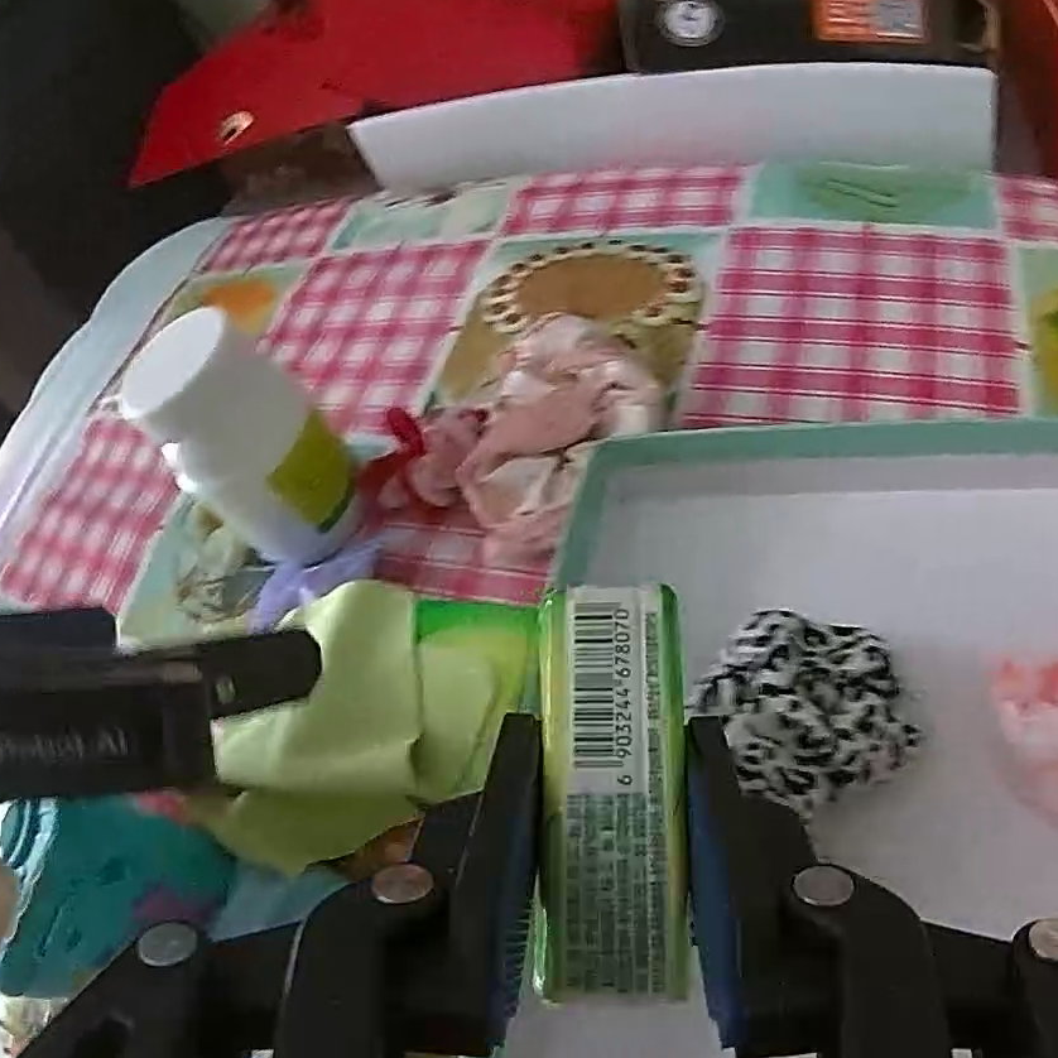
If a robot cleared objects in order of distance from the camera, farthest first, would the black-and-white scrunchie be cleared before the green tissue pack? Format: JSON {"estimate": "yes"}
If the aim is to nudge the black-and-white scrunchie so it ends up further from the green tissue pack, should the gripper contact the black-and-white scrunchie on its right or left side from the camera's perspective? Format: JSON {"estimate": "left"}
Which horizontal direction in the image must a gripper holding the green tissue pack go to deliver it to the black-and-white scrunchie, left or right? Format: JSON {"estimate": "right"}
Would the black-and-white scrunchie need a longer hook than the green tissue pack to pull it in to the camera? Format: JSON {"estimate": "yes"}
